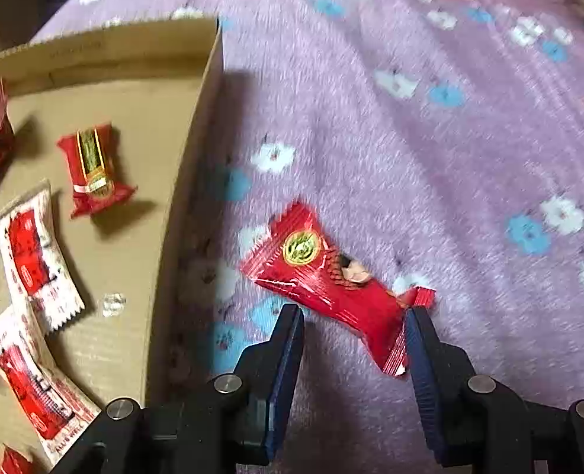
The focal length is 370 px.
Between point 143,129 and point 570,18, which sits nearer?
point 143,129

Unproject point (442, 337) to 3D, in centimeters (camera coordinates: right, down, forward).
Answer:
(5.8, 4.0, 13.0)

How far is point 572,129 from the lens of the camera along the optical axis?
174 millimetres

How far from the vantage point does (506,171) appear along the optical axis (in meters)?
0.162

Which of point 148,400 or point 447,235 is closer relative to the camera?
point 148,400

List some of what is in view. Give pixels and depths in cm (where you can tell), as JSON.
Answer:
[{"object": "long red snack packet", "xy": [335, 285], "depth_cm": 13.4}, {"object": "cardboard tray", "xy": [184, 199]}]

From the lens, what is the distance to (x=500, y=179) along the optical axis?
0.526 ft

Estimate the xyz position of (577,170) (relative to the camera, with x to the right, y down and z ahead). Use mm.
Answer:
(162, -39, 161)

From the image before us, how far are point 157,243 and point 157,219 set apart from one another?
1.2cm

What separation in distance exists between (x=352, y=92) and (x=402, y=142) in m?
0.042

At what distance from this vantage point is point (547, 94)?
7.27 inches

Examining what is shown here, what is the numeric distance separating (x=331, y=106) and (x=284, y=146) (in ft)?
0.119

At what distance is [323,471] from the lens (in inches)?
4.38

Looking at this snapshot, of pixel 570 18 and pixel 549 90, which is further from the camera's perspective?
pixel 570 18

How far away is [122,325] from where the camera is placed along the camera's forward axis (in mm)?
136

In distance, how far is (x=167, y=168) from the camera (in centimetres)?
16.9

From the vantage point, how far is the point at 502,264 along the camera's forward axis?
0.463 ft

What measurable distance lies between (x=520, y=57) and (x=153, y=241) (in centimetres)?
26.1
